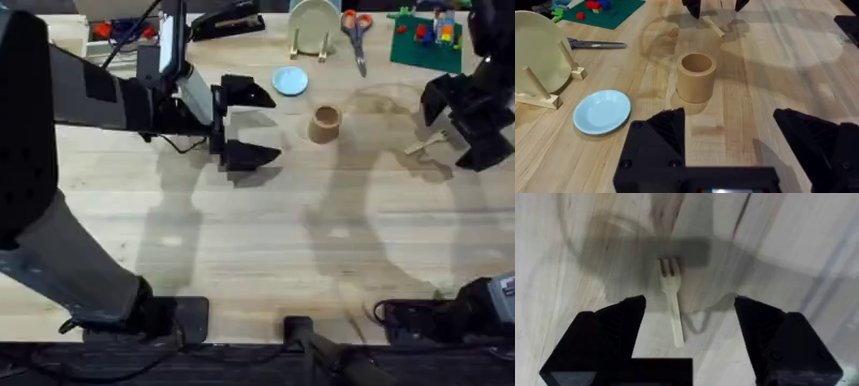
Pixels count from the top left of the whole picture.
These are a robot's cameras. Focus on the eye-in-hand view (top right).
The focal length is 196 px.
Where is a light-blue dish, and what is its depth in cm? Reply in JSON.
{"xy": [602, 111], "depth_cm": 28.5}
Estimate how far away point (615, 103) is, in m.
0.294
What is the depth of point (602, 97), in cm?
29.8
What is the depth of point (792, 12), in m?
0.513
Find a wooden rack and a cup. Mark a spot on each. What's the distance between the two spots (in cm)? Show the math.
Wooden rack: pixel (536, 84), depth ≈ 26.3 cm
Cup: pixel (696, 76), depth ≈ 26.4 cm
Offset across the image ≈ 21.6 cm
Depth offset = 26.4 − 26.3 = 0.1 cm
Straight-line distance = √(offset across the image² + depth offset²) = √(21.6² + 0.1²) = 21.6 cm
